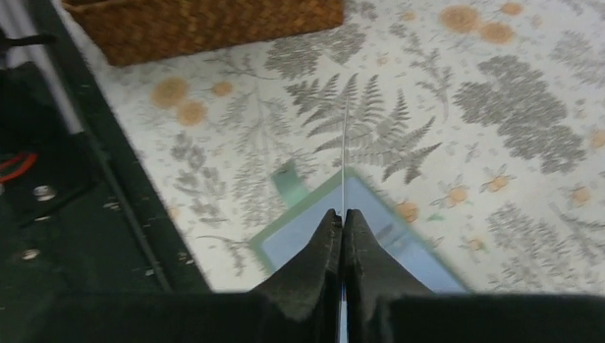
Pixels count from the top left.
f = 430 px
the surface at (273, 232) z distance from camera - 0.34 m
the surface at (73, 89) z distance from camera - 0.48 m
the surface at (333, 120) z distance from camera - 0.39 m
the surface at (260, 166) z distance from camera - 0.38 m
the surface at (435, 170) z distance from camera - 0.34 m
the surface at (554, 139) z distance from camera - 0.33 m
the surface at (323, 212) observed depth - 0.33 m
